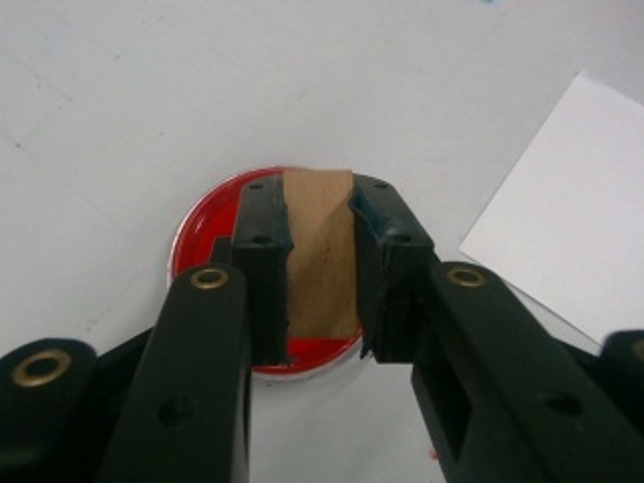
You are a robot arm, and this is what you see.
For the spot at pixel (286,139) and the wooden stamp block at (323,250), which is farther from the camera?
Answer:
The spot at pixel (286,139)
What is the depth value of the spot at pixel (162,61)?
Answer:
19.6cm
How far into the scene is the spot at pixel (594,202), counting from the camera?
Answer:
18.5cm
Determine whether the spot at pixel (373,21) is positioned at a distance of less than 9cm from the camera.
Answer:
No
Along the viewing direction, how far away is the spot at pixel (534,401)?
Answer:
5.5cm
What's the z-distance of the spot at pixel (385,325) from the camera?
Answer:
8.7cm
